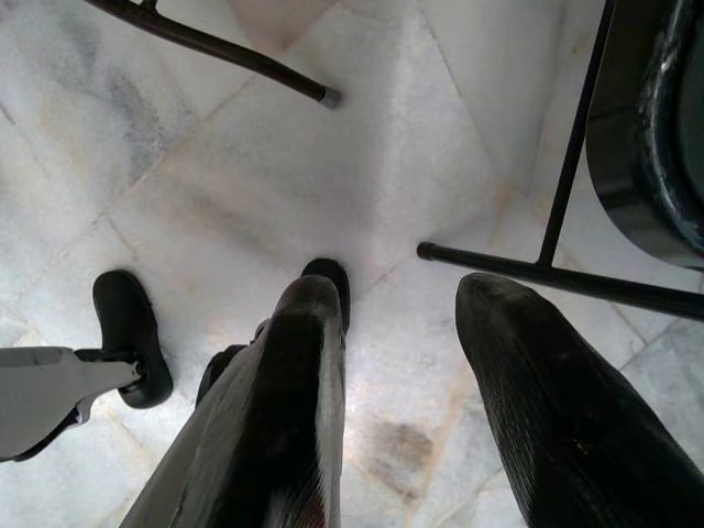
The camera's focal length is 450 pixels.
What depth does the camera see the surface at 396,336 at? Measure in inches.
~25.0 in
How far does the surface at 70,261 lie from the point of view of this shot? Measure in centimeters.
~62.9 cm
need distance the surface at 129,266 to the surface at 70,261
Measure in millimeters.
~84 mm
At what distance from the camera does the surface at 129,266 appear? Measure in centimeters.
~62.8 cm
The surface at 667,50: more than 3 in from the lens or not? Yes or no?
yes
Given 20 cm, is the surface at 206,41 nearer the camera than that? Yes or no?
no
